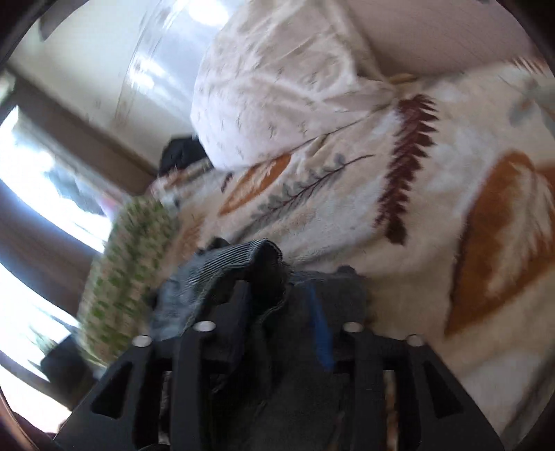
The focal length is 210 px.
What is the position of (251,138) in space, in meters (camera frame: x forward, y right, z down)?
(0.313, -0.038, -0.146)

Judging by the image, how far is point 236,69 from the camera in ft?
0.891

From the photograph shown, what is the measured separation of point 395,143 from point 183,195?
0.528m

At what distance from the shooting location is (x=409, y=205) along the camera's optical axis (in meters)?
0.147

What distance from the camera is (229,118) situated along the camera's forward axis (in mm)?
311

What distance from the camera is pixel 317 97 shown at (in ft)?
0.750

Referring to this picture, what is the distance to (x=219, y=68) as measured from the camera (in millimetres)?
300

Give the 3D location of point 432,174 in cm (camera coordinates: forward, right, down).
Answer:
(14.1, 13.3, -4.9)

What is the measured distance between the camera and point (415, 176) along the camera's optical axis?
152 millimetres

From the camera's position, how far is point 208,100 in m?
0.330

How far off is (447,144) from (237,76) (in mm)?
304

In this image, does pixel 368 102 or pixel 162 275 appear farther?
pixel 162 275

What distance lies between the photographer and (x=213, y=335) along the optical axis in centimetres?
7.3

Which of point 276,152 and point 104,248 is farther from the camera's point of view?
point 104,248

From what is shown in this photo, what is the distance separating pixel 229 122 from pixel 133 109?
0.907m

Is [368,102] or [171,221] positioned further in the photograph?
[171,221]

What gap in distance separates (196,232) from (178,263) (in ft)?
0.241

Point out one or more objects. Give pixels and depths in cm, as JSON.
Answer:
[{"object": "green patterned cushion", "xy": [128, 270], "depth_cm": 42.0}, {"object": "pants", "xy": [263, 263], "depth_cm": 13.5}]
